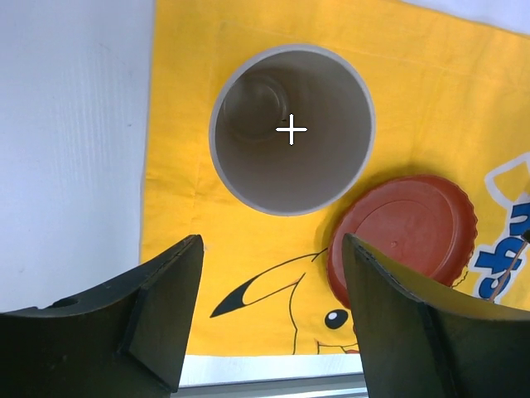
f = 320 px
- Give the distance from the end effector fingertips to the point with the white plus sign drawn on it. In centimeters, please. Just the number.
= 15.5
